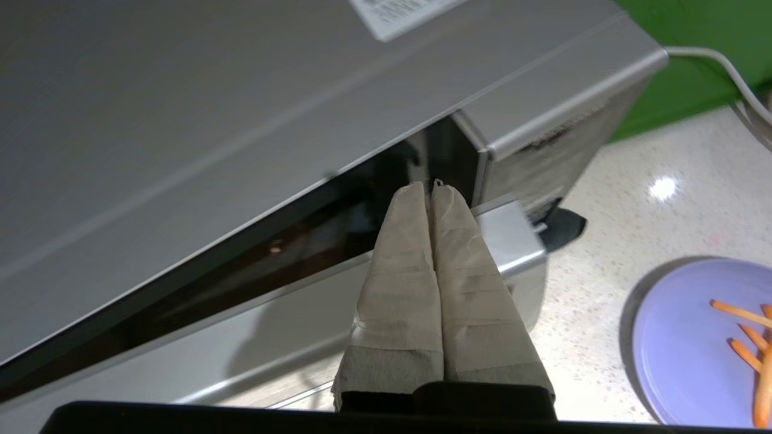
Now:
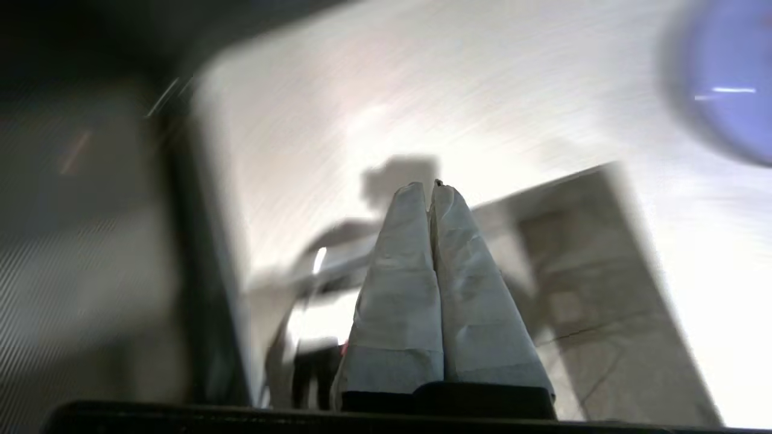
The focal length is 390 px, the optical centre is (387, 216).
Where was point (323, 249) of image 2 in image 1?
out of view
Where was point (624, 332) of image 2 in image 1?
out of view
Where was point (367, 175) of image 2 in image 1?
out of view
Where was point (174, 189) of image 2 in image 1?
out of view
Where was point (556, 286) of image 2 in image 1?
out of view
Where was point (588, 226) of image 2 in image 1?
out of view
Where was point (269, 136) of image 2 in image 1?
out of view
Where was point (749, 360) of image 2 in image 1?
out of view
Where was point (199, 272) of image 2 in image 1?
out of view
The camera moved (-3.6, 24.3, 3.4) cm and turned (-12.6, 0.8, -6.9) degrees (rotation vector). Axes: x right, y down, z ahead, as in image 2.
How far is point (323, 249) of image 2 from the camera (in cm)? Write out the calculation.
Same point in image 1: out of view, so can't triangulate
Depth by eye ≈ 37.9 cm
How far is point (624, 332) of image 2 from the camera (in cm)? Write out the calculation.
Same point in image 1: out of view, so can't triangulate
Depth by eye ≈ 34.6 cm
